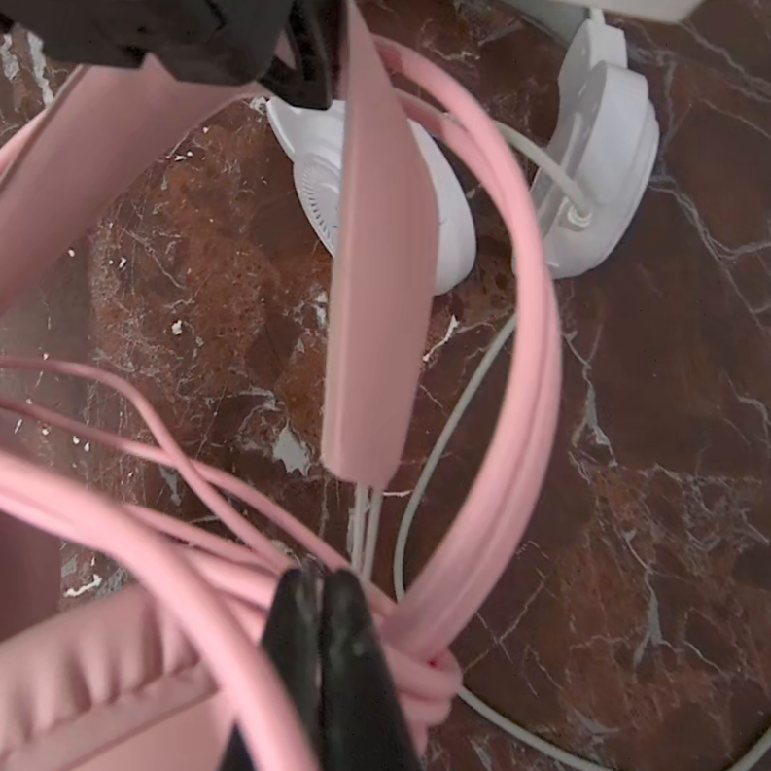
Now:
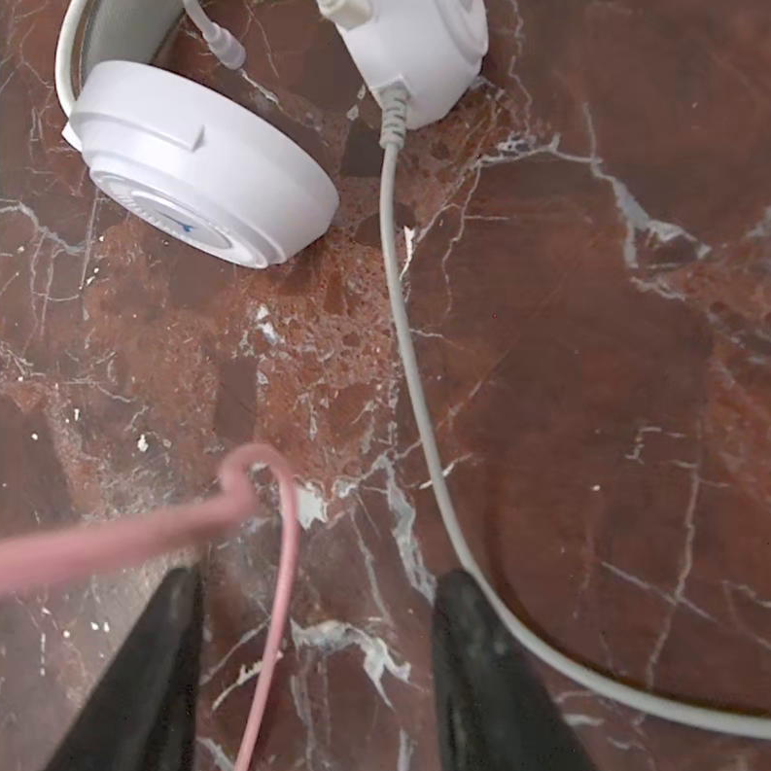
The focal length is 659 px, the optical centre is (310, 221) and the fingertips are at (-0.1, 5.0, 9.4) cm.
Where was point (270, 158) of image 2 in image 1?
[471, 237]
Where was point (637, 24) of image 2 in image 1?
[654, 299]
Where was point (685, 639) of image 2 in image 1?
[492, 664]
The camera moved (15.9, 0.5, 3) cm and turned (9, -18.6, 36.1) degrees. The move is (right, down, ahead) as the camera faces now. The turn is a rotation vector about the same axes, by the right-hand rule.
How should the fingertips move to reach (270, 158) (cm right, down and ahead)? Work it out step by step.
In image 1: (471, 237)
Lens distortion: small
Corrected for the turn = (471, 237) rotated by (-9, 18.6, -36.1) degrees = (721, 159)
Shift in x = 721 - 270 = 451 px
Pixels from centre = 721 - 310 = 411 px
Depth = (focal length * move right - pixels from centre * move ahead) / shift = (659 * 15.9 - 411 * 3) / 451 = (10478.1 - 1233) / 451 = 9245.1 / 451 = 20.5 cm
Right of the camera ≈ -1.2 cm
Down from the camera ≈ -1.8 cm
Offset = (right, down, depth) - fingertips = (-1.2, -1.8, 20.5) - (-0.1, 5.0, 9.4) = (-1.1, -6.8, 11.1) cm
Between the fingers? no
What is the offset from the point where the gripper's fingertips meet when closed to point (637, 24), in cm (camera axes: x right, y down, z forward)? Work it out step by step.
In image 1: (654, 299)
Lens distortion: small
Corrected for the turn = (654, 299) rotated by (-9, 18.6, -36.1) degrees = (992, 74)
Shift in x = 992 - 637 = 355 px
Pixels from centre = 992 - 310 = 682 px
Depth = (focal length * move right - pixels from centre * move ahead) / shift = (659 * 15.9 - 682 * 3) / 355 = (10478.1 - 2046) / 355 = 8432.1 / 355 = 23.8 cm
Right of the camera ≈ 11.9 cm
Down from the camera ≈ -6.7 cm
Offset = (right, down, depth) - fingertips = (11.9, -6.7, 23.8) - (-0.1, 5.0, 9.4) = (12.0, -11.7, 14.4) cm
Between the fingers? no
